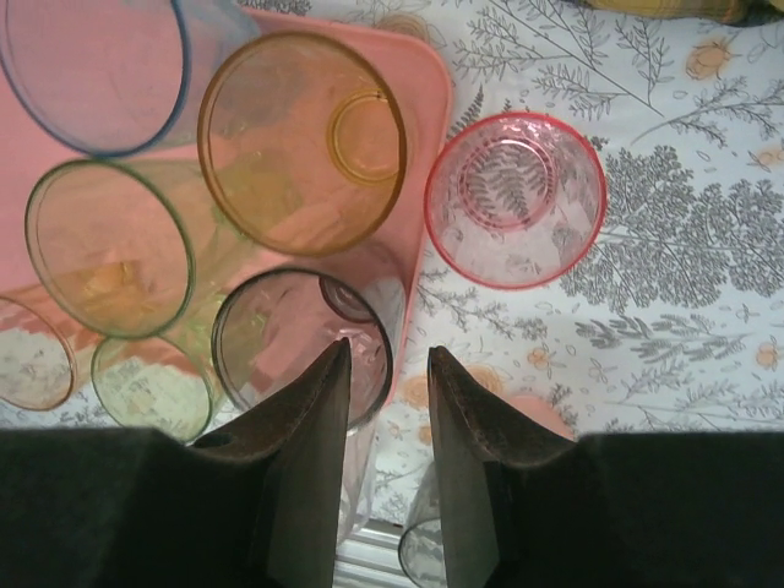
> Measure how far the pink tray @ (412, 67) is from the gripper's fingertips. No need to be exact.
8 inches
